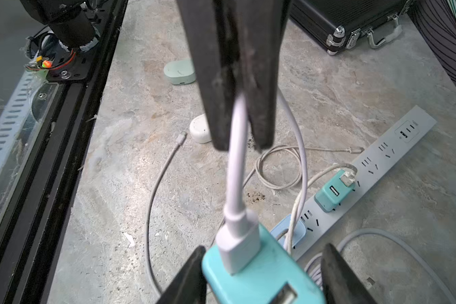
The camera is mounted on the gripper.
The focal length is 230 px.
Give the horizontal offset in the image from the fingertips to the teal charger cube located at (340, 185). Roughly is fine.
The arm's lateral step to align the jaws with the teal charger cube located at (340, 185) is 0.10 metres right.
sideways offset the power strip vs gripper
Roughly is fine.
Seen from the wrist camera, the power strip is offset from the fingertips by 0.23 metres right.
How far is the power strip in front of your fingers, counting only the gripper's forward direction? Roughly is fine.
For the fingertips to be even with the power strip, the arm must advance 0.27 metres.
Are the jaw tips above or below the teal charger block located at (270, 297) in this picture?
In the picture, the jaw tips are above the teal charger block located at (270, 297).
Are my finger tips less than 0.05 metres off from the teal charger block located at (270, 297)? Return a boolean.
true
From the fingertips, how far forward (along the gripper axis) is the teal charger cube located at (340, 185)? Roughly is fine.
Looking down the gripper's axis, the fingertips are behind the teal charger cube located at (340, 185) by 0.16 metres.
